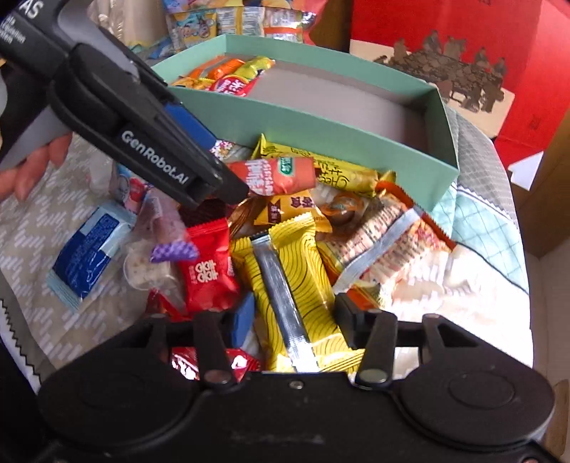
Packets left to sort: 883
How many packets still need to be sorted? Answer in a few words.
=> 883 packets
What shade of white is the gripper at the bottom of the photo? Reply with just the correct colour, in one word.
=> Black
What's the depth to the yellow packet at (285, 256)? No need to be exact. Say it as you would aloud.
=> Fifteen centimetres
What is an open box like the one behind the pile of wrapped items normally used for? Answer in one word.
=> Storage
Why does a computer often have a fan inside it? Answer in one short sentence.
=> The fan moves air to keep the parts from overheating.
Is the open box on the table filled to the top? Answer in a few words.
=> No, it's mostly empty.
